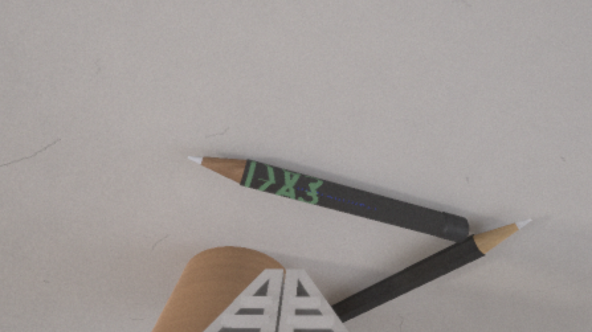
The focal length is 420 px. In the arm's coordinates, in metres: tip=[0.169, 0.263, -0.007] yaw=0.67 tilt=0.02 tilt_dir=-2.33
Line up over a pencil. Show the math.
Pencil: pixel (338, 197)
Spot straight below the gripper: (296, 193)
Error right in the picture ≈ 0.016 m
Error up in the picture ≈ 0.007 m
Picture right, in the arm's axes = (cos(yaw), sin(yaw)) = (cos(0.67), sin(0.67)) = (0.784, 0.621)
Picture up, in the arm's axes = (-sin(yaw), cos(yaw)) = (-0.621, 0.784)
Move = error right × picture right + error up × picture up = 0.016 × (0.784, 0.621) + 0.007 × (-0.621, 0.784) = (0.008, 0.015) m
Goal = tip + move = (0.169, 0.263) + (0.008, 0.015) = (0.177, 0.278) m
Distance to move = √(0.008² + 0.015²) = 0.017 m
Lined up to begin with (within 0.02 m)? 0.017 < 0.02, so yes
